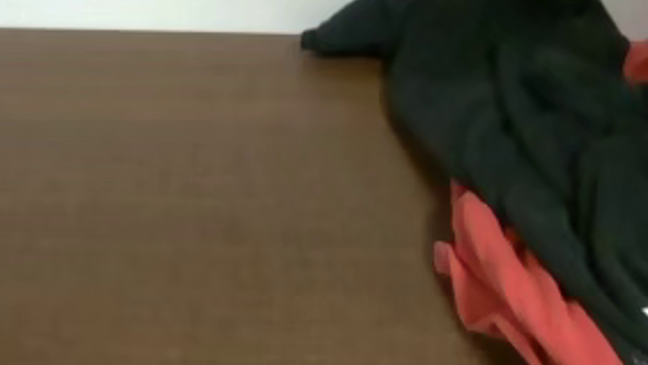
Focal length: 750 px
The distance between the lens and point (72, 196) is 16.2 in.
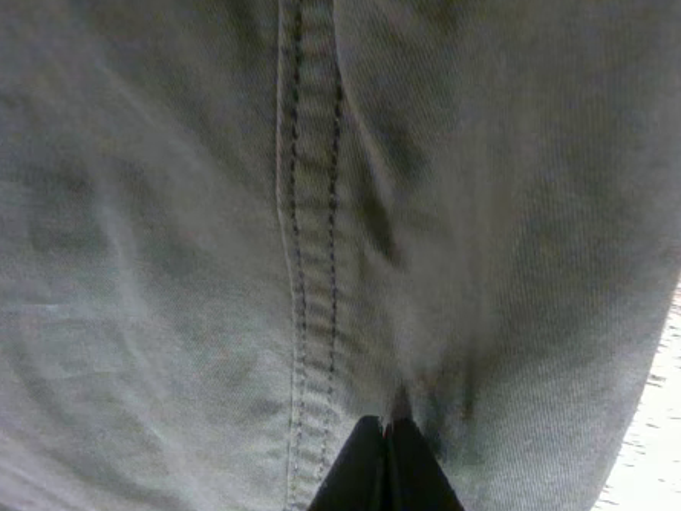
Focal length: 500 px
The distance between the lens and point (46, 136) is 4.2 in.
